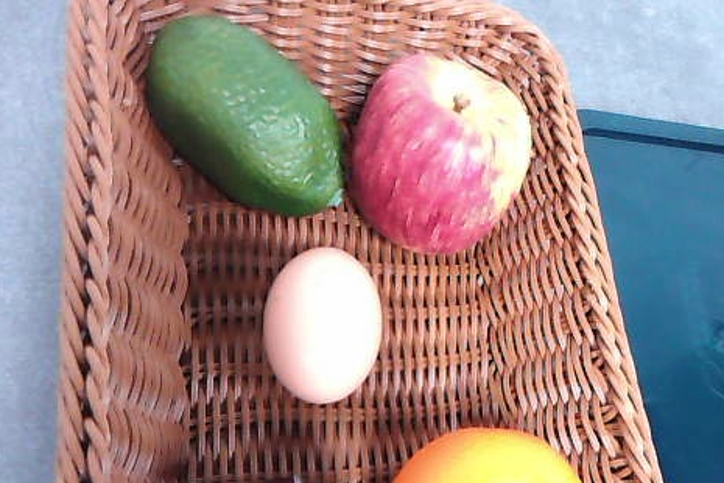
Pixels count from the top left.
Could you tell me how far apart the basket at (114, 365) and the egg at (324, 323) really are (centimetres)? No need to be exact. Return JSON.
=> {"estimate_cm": 7}
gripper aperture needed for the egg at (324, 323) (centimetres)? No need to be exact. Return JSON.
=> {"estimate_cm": 4}
